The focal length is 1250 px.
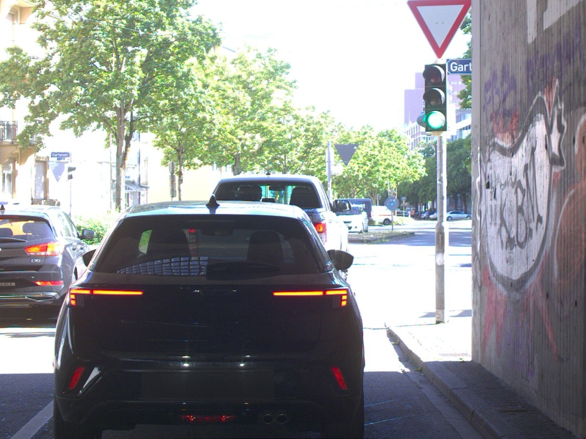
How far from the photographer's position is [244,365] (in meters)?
6.48

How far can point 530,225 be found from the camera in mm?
9410

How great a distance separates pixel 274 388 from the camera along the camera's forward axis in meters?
6.64

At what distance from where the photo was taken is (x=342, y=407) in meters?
6.68

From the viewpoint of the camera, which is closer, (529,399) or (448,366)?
(529,399)

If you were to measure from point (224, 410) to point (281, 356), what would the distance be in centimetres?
41

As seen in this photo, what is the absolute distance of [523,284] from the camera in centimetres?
962

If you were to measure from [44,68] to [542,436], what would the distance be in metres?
46.0

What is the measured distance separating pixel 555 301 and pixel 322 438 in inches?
93.5

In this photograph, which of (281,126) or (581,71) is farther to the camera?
(281,126)

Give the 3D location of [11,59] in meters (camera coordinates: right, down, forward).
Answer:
(-12.93, -7.29, 57.37)

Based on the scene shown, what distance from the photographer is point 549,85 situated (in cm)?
884

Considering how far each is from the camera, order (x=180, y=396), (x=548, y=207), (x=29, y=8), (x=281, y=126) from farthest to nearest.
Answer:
(x=281, y=126)
(x=29, y=8)
(x=548, y=207)
(x=180, y=396)

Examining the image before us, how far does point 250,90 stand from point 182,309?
56374 millimetres

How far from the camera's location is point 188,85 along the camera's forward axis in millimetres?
51640

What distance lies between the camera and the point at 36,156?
59762 mm

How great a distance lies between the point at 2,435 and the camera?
8.19 m

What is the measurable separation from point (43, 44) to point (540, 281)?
54.7 metres

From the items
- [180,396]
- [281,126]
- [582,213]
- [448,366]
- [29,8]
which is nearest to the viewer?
[180,396]

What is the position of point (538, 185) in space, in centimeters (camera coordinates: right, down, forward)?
(176, -24, 903)

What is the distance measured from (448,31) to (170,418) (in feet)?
31.6

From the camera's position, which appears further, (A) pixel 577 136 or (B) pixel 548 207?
(B) pixel 548 207

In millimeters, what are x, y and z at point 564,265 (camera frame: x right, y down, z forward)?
(1765, 294, 8202)
